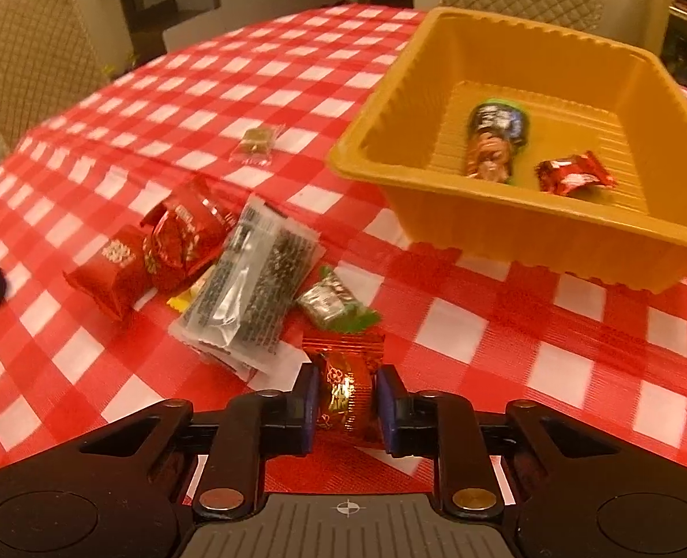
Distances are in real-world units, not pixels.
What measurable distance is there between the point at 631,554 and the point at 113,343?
9.24 inches

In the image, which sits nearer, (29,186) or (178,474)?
(178,474)

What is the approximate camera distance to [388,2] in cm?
277.1

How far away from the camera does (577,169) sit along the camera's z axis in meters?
0.241

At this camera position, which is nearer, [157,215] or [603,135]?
[157,215]

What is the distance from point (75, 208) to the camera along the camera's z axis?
0.956 ft

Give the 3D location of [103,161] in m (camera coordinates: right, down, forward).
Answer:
(-0.206, -0.100, 0.319)

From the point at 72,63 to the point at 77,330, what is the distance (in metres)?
1.282

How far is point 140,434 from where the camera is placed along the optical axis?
0.258 ft

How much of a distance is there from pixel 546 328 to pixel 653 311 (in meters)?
0.069

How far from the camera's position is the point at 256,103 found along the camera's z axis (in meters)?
0.365

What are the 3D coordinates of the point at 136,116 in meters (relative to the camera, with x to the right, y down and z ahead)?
(-0.214, -0.167, 0.386)

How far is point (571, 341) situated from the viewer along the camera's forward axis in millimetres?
183

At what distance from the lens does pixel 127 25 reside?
1854 mm

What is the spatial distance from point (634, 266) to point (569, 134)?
6.64 inches

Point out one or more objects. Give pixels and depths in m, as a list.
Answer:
- small green-ended candy (334,302): 0.196 m
- silver packet (250,288): 0.190 m
- red-and-gold candy (345,380): 0.134 m
- lone small candy (256,142): 0.297 m
- orange tray (550,241): 0.188 m

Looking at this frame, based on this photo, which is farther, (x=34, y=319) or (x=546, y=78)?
(x=546, y=78)

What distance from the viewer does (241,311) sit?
0.603ft
